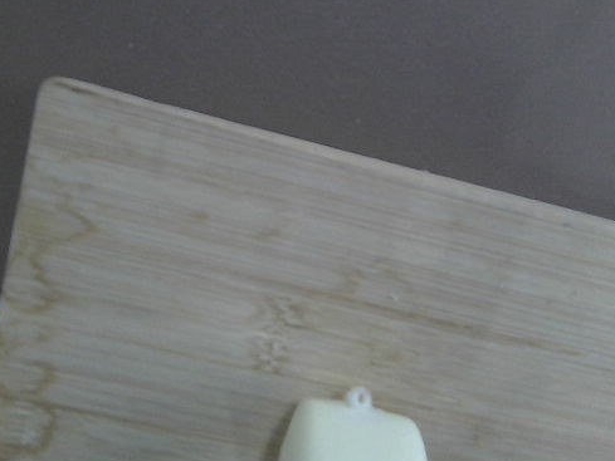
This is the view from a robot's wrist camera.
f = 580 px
Input: Checking: how far is the spot at (561, 253) from my camera right now?
Output: 16 centimetres
Input: Work out how far the spot at (341, 204) is from the camera's viewpoint.
Output: 15 centimetres
Input: Based on this photo, what's the distance between the spot at (87, 126) and the spot at (308, 8)?
Output: 7 centimetres
